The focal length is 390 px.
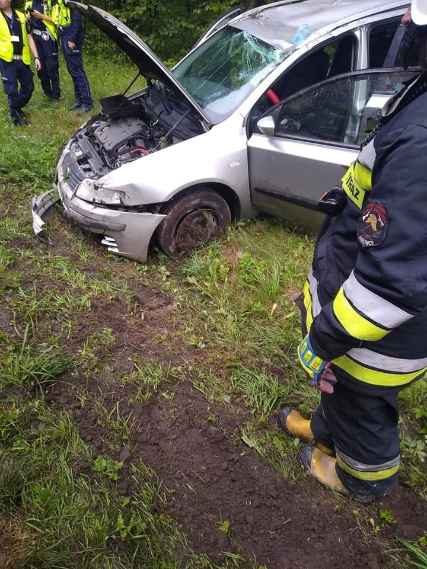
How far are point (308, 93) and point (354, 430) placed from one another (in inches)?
89.9

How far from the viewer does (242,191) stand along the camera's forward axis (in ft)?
10.3

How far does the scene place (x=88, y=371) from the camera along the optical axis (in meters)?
2.23

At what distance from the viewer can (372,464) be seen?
157 centimetres

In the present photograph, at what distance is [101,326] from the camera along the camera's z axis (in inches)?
99.6

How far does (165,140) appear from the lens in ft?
9.95

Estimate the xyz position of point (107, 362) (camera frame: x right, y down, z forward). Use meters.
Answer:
(-0.63, 0.46, 2.30)

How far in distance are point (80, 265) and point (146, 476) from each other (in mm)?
1738

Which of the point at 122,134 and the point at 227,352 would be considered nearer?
the point at 227,352

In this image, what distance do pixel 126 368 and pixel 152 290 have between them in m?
0.76

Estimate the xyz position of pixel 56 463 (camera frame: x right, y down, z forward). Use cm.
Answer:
(-72, 83, 179)

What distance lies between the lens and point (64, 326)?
2.48 meters

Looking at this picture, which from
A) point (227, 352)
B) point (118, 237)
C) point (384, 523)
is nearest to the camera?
point (384, 523)

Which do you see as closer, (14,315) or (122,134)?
(14,315)

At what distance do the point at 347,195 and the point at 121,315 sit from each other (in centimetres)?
178

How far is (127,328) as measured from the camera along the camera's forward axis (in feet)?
8.38

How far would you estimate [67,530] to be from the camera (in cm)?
156

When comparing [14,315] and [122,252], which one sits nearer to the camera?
[14,315]

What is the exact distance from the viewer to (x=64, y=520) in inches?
62.6

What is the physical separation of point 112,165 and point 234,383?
76.7 inches

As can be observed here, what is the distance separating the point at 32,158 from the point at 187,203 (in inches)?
86.9

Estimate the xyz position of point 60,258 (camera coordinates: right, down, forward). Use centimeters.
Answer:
(-117, -20, 298)

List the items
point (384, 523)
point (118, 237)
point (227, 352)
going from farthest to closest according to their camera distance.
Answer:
point (118, 237) > point (227, 352) > point (384, 523)
